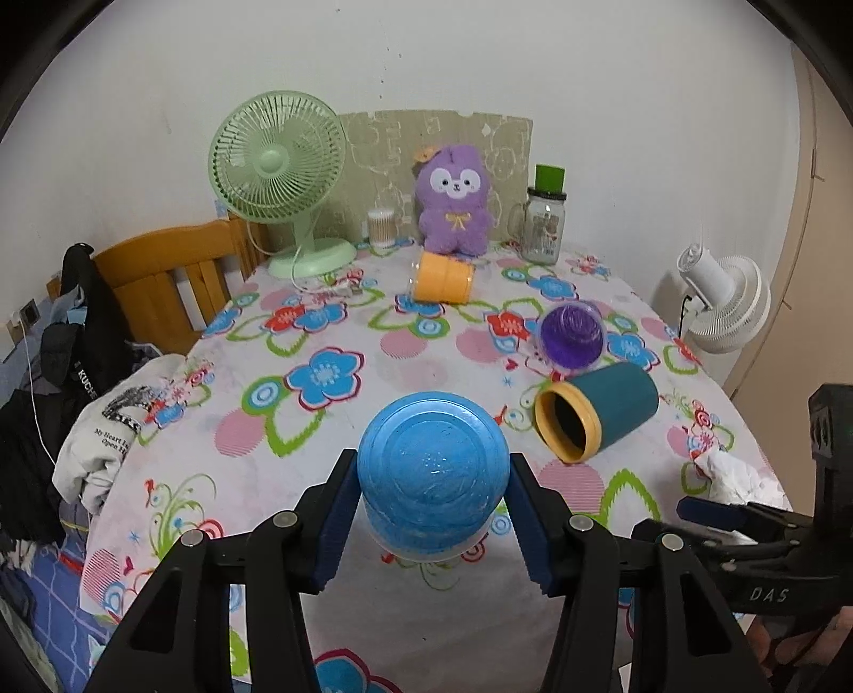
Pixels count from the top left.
Does the orange cup at (x=440, y=280) fit in 0.034 metres of space side to side?
a) No
b) Yes
a
Who's farther from the camera here, the purple plush toy or the blue cup at (x=433, y=456)?
a) the blue cup
b) the purple plush toy
b
So how far is the purple plush toy at (x=451, y=186) from the blue cup at (x=433, y=456)?
a) 0.552 metres
b) 0.289 metres
a
